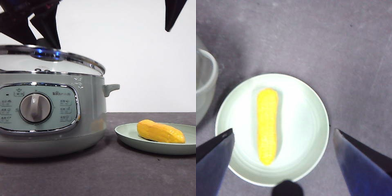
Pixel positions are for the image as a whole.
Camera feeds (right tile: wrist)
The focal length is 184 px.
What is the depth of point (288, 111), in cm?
35.8
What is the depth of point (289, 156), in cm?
33.3
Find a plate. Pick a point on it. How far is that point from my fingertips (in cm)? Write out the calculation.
Where the fingertips would meet: at (284, 132), depth ≈ 13.4 cm
Plate: at (308, 123), depth ≈ 35.1 cm
Forward = object depth - fingertip depth = 35.1 - 13.4 = 21.7 cm
Right of the fingertips ≈ 4.5 cm
Down from the fingertips ≈ 2.3 cm
Distance = √(forward² + right² + down²) = √(21.7² + 4.5² + 2.3²) = 22.3 cm
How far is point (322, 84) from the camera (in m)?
0.38
